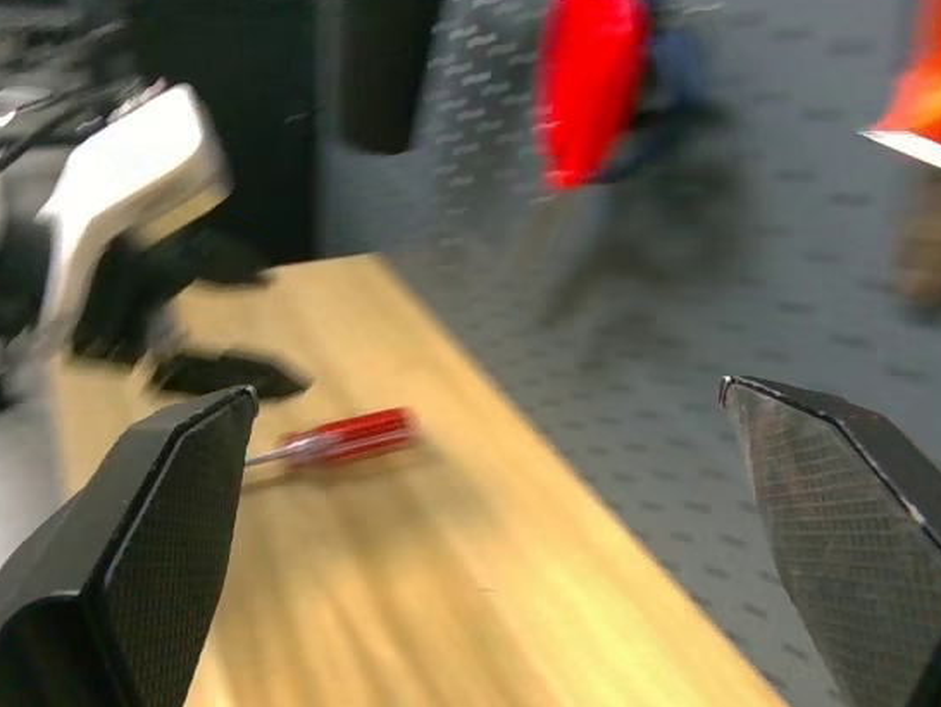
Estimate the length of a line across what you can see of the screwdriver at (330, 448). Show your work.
Real size ≈ 2.6 cm
Endpoints: (324, 424), (334, 464)
Apparent size = √((334 - 324)² + (464 - 424)²) = 41 px
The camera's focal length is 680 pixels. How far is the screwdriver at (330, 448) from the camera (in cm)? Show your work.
Distance from the camera = focal length · real size / apparent size = 680 · 2.6 / 41 = 43.1 cm
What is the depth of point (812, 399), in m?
0.087
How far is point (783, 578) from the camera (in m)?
0.089
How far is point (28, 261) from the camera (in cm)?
24.9
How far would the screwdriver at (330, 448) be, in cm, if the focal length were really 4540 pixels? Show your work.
Distance from the camera = focal length · real size / apparent size = 4540 · 2.6 / 41 = 287.9 cm
